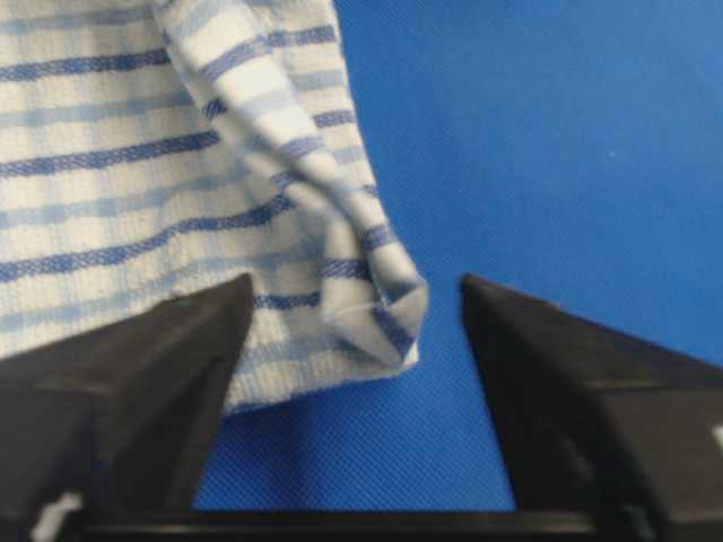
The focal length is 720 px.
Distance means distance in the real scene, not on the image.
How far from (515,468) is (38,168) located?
14.5 cm

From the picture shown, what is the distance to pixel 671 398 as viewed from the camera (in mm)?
91

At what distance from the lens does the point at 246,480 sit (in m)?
0.190

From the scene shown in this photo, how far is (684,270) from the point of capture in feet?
0.729

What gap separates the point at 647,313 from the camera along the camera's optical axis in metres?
0.218

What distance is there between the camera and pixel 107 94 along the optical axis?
20.1 centimetres

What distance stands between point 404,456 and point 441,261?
57 mm

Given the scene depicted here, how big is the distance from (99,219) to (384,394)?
9.1cm

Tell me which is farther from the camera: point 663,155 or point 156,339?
point 663,155

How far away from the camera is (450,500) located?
198mm

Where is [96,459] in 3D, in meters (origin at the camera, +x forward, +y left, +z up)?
(0.090, 0.032, -0.024)

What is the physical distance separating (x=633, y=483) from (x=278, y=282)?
11.5 centimetres

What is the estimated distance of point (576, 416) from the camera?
0.308 feet

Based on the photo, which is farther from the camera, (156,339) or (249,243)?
(249,243)

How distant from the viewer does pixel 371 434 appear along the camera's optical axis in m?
0.199

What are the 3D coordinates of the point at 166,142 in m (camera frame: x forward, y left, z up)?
(0.200, 0.051, 0.034)

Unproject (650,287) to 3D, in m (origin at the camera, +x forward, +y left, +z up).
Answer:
(0.220, -0.092, -0.006)

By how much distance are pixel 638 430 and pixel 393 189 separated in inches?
5.29

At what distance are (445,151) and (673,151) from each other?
0.076 meters

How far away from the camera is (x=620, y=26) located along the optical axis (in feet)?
0.779
